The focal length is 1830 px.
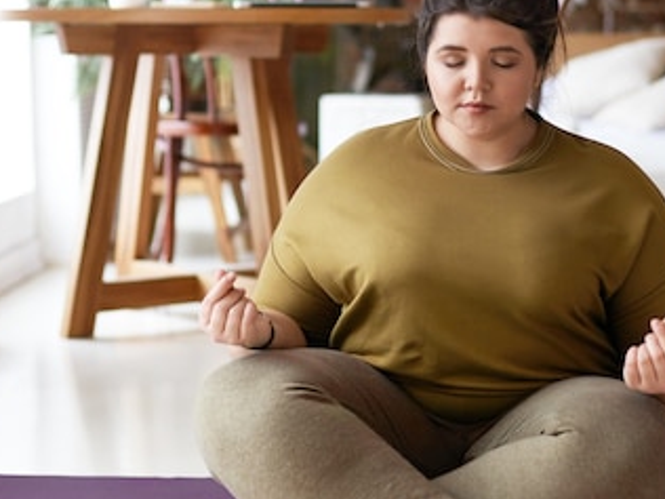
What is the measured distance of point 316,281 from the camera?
98.9 inches

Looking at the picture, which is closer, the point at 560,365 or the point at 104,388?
the point at 560,365

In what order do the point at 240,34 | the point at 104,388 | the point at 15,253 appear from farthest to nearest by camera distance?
1. the point at 15,253
2. the point at 240,34
3. the point at 104,388

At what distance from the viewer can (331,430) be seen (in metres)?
2.27

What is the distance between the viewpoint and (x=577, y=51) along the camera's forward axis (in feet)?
22.2

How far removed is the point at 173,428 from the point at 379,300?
964 millimetres

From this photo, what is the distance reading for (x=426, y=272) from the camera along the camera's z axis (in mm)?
2404

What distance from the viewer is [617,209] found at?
7.95 ft

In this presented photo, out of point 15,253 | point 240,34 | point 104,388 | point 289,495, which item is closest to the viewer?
point 289,495

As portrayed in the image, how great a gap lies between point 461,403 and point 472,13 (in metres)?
0.53

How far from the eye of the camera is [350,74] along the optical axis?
23.7ft

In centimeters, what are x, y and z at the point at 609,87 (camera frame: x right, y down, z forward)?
(91, -53, 597)

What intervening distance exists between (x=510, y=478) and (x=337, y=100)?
3.03 m

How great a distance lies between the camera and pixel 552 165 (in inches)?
96.8

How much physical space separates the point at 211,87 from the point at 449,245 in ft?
10.0

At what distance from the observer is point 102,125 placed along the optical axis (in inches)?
167

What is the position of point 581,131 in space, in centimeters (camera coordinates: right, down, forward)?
(75, -36, 550)

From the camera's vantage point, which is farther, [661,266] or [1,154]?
[1,154]

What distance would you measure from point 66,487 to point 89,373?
3.29 ft

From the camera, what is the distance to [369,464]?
224 centimetres

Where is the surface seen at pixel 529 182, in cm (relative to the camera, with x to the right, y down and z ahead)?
(26, -9, 244)

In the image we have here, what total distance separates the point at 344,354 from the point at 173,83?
2.88 m
